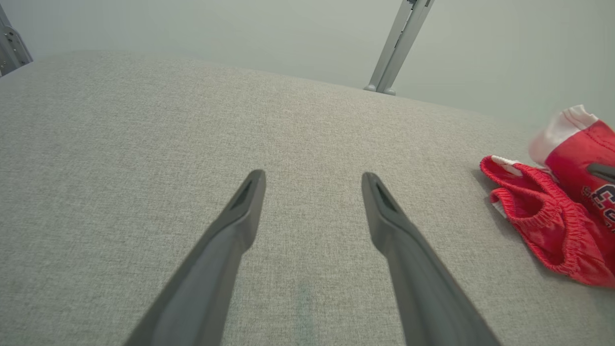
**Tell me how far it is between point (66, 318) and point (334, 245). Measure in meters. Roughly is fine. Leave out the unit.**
0.17

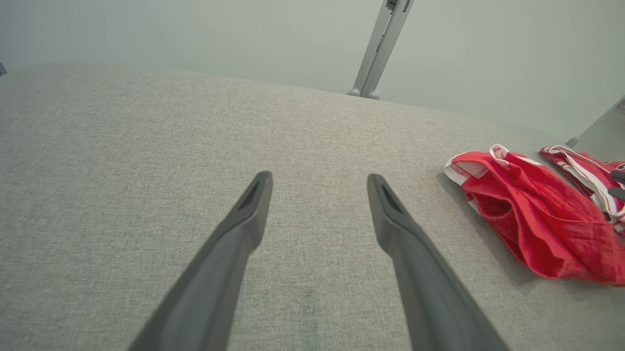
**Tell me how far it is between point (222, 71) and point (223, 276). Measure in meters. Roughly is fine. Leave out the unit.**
0.66

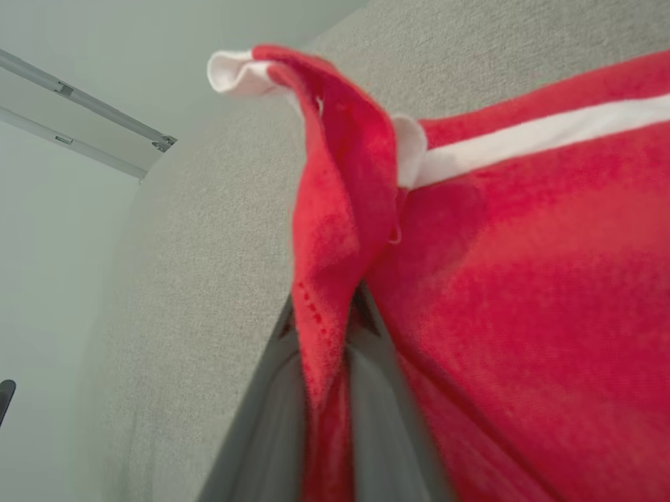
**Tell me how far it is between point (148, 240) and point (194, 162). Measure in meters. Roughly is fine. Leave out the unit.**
0.10

